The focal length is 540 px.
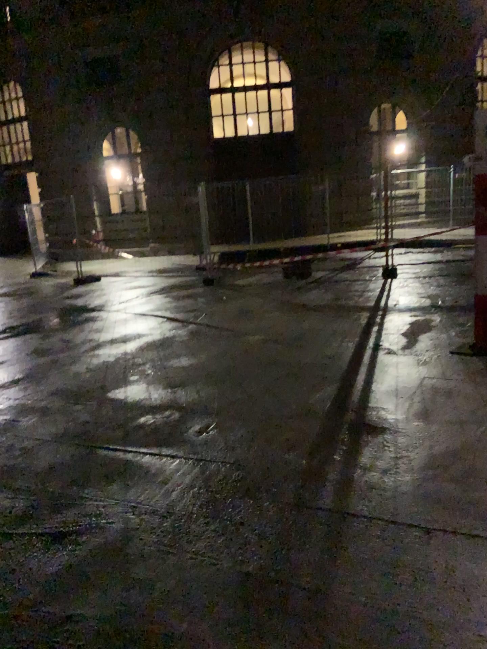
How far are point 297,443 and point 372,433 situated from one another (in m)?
0.47

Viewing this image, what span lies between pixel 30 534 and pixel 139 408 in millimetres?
1512

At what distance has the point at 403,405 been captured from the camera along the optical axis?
3.63m

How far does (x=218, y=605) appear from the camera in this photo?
1.89m

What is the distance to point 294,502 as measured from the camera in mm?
2529

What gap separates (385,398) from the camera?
3.77 metres

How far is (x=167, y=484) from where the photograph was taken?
2764mm

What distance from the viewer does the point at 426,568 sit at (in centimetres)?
201

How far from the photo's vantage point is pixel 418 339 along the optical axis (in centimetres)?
494

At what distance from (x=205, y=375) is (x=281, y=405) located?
1.00m

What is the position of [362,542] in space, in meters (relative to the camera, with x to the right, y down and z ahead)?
(0.49, 0.92, 2.20)

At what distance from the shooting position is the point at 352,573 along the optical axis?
201cm

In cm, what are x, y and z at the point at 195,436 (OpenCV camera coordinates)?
(-29, 73, 334)

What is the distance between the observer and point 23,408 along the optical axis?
4.01 metres

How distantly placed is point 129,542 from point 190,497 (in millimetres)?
400

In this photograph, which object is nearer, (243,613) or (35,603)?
(243,613)

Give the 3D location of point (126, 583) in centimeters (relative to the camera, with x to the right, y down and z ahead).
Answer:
(-44, 101, 206)

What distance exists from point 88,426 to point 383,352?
2.55m

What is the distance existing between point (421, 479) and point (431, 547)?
0.57m
